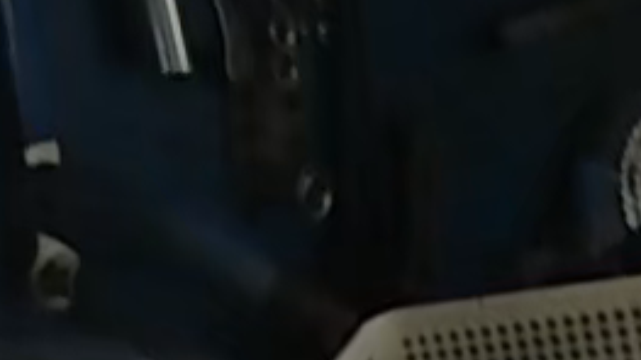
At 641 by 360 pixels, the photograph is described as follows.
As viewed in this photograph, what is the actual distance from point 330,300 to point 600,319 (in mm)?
171

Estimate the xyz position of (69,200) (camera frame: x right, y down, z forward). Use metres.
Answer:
(-0.100, 0.008, 0.576)

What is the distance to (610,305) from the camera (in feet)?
2.533

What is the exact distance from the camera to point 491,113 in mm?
1035

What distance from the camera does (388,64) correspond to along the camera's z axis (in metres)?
0.875

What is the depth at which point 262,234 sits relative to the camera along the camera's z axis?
807 mm

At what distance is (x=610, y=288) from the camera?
2.529 feet

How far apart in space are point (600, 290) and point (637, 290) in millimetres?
19

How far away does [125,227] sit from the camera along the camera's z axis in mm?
595

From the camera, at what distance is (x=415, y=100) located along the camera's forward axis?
0.936 meters

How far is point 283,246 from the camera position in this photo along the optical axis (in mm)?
831

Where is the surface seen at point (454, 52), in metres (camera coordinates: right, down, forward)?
(0.084, -0.080, 0.904)

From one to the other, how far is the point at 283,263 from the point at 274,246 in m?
0.024

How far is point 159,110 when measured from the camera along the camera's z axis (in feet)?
2.592

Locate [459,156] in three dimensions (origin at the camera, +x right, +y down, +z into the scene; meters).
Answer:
(0.100, -0.017, 1.039)
